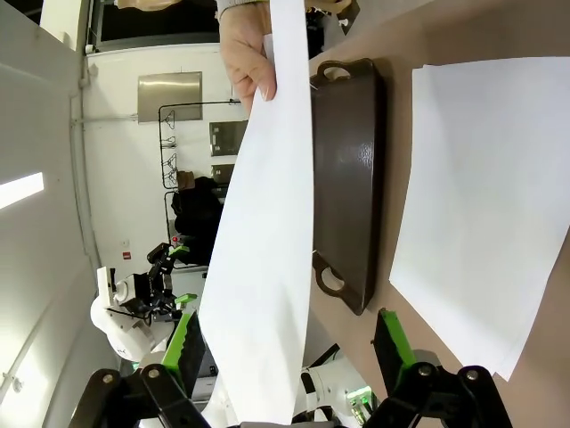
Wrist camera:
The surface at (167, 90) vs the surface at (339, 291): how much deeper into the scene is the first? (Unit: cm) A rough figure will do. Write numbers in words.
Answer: Three hundred eleven centimetres
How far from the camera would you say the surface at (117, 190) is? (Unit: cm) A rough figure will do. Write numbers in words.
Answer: Three hundred eighty-three centimetres
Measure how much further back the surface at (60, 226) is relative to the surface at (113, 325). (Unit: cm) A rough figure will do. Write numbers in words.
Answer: Two hundred thirty-three centimetres
